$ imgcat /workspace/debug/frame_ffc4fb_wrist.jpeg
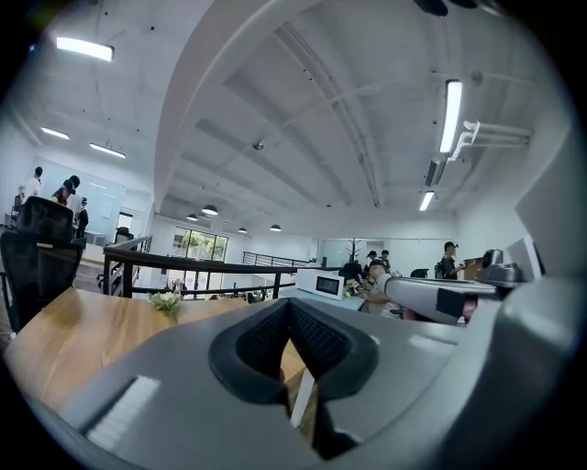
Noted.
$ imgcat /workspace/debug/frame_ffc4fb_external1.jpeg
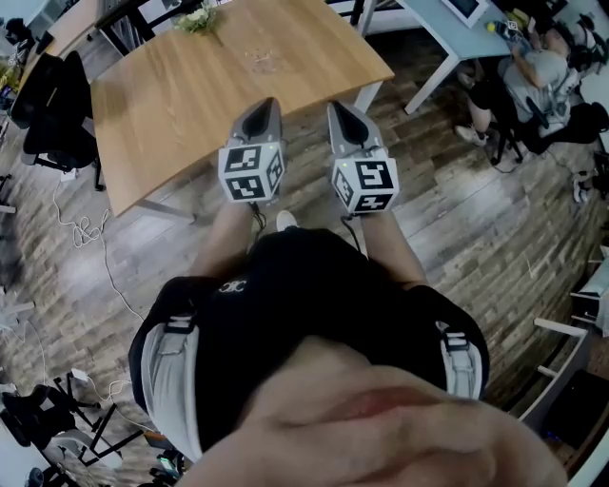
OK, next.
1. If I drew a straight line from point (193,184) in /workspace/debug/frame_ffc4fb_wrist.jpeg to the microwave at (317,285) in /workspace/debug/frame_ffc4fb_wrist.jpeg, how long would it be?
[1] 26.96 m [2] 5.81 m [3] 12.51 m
2
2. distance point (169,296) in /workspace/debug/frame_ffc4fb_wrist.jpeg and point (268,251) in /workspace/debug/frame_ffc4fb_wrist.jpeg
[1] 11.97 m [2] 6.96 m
2
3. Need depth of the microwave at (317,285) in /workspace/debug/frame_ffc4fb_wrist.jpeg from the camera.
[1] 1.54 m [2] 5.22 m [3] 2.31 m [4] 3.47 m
1
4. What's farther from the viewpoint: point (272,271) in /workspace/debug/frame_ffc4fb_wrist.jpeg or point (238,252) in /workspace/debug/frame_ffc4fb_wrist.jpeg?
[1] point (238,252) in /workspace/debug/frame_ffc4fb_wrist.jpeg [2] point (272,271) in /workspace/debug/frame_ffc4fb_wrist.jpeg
1
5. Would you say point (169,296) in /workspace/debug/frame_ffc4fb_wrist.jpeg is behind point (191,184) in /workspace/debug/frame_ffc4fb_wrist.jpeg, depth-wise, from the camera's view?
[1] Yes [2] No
2
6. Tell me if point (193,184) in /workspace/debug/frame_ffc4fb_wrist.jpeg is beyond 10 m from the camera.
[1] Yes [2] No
2
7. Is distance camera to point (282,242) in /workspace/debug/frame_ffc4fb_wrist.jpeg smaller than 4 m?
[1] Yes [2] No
2
